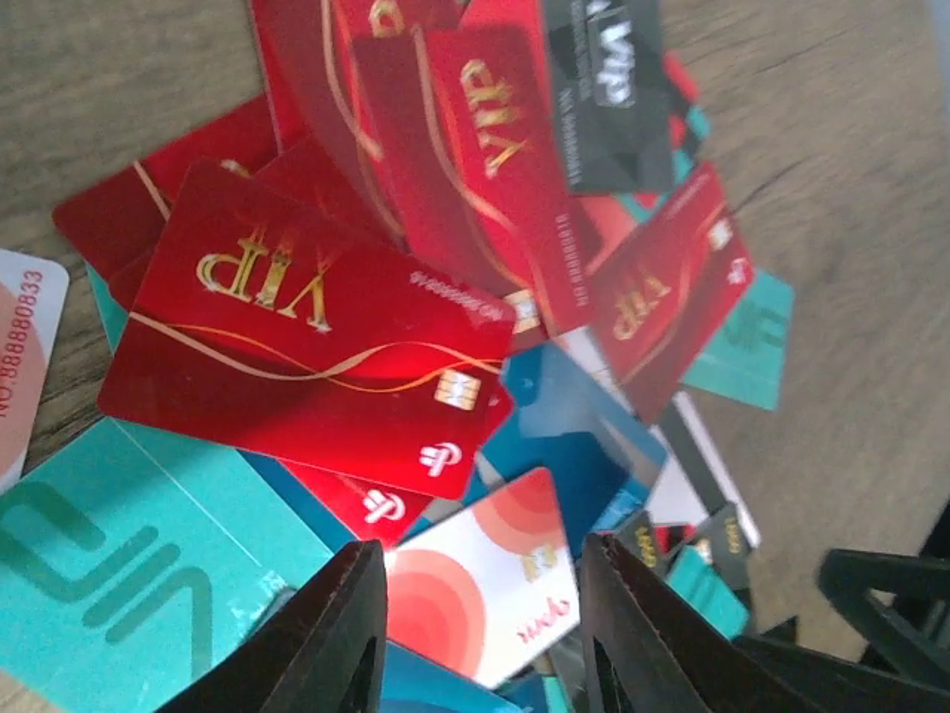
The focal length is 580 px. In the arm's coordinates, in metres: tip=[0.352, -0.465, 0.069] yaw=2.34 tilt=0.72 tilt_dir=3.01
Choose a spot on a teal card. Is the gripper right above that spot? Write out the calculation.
Teal card: pixel (739, 364)
Where the gripper would land: (366, 509)
Offset right in the picture ≈ 0.152 m
Offset up in the picture ≈ 0.031 m
Picture right, in the arm's axes = (cos(yaw), sin(yaw)) = (cos(2.34), sin(2.34)) = (-0.696, 0.718)
Picture up, in the arm's axes = (-sin(yaw), cos(yaw)) = (-0.718, -0.696)
Move = offset right × picture right + offset up × picture up = 0.152 × (-0.696, 0.718) + 0.031 × (-0.718, -0.696) = (-0.128, 0.088) m
New position = tip + move = (0.352, -0.465) + (-0.128, 0.088) = (0.224, -0.377) m
Distance to move = √((-0.128)² + 0.088²) = 0.155 m
Lined up (within 0.02 m)? 0.155 ≥ 0.02, so no
